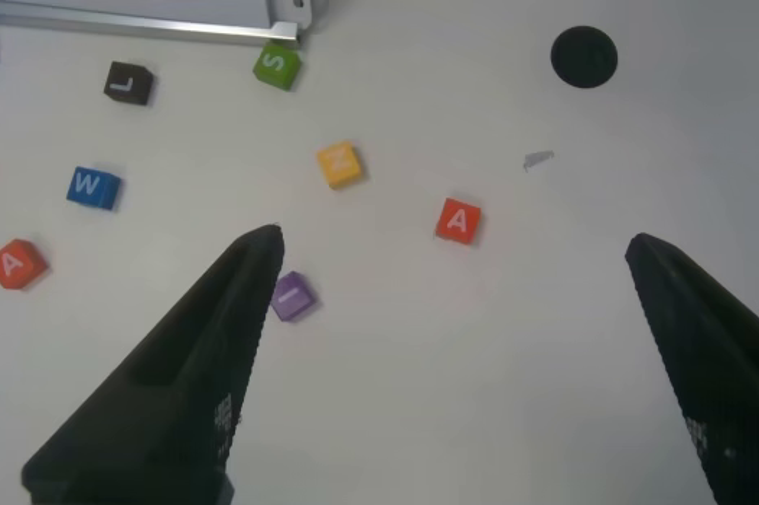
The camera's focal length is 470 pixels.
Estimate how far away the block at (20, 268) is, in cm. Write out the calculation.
Real size ≈ 3.4 cm
Opposite edges: (4, 247), (30, 281)
Apparent size = sqrt((30 - 4)^2 + (281 - 247)^2) = 43 px
Distance = focal length * real size / apparent size = 470 * 3.4 / 43 = 37.2 cm
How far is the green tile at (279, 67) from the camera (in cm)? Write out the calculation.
Real size ≈ 3.2 cm
Opposite edges: (259, 58), (296, 74)
Apparent size = sqrt((296 - 259)^2 + (74 - 58)^2) = 40 px
Distance = focal length * real size / apparent size = 470 * 3.2 / 40 = 37.6 cm
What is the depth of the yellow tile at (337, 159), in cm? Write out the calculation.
Real size ≈ 3.3 cm
Opposite edges: (332, 146), (347, 183)
Apparent size = sqrt((347 - 332)^2 + (183 - 146)^2) = 40 px
Distance = focal length * real size / apparent size = 470 * 3.3 / 40 = 38.8 cm
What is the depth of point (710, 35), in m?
0.41
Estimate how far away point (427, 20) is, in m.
0.41
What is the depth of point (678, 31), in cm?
41.2
